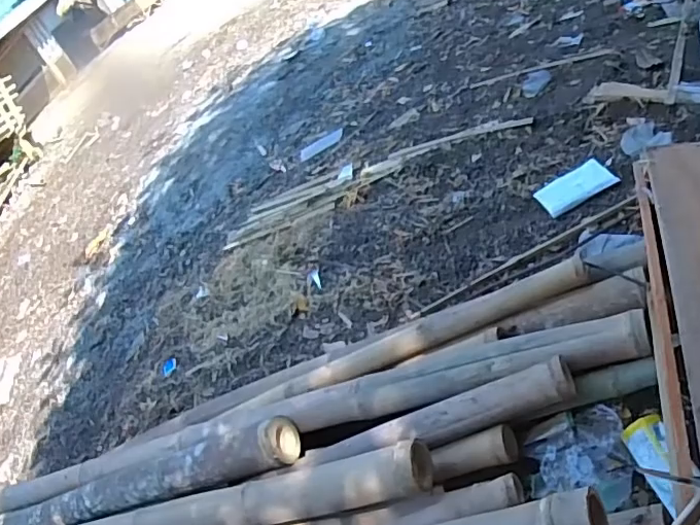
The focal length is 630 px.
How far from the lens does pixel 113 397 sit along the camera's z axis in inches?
86.72

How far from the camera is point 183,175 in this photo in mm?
3423

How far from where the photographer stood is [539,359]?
947mm

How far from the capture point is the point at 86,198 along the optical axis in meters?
4.754

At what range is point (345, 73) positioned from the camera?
3068 mm

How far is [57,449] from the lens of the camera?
7.563 ft

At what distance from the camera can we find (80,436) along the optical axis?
221.2cm
